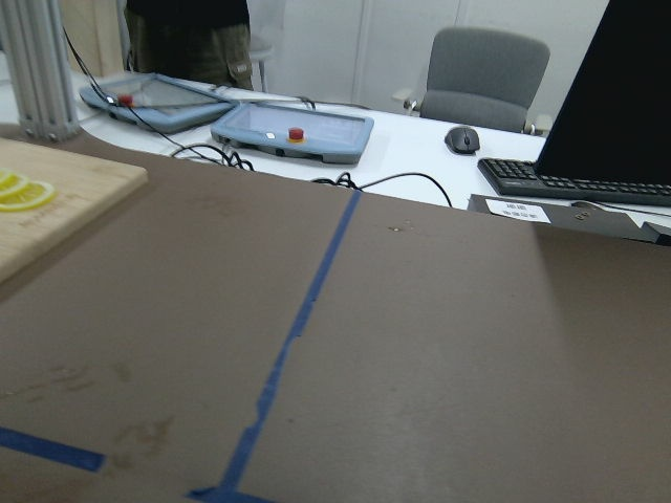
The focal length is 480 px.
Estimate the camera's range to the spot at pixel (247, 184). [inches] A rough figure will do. about 22in
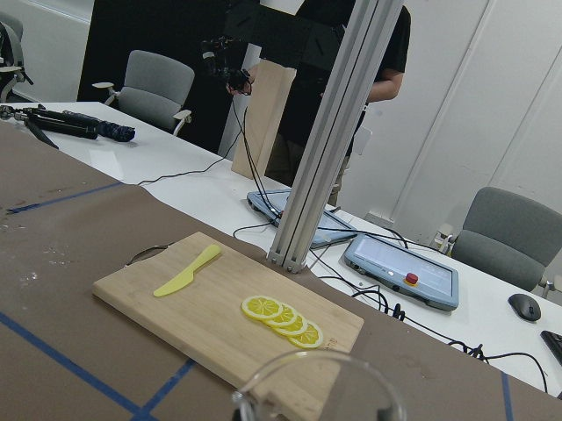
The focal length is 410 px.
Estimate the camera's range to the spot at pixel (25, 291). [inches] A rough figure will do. about 20in
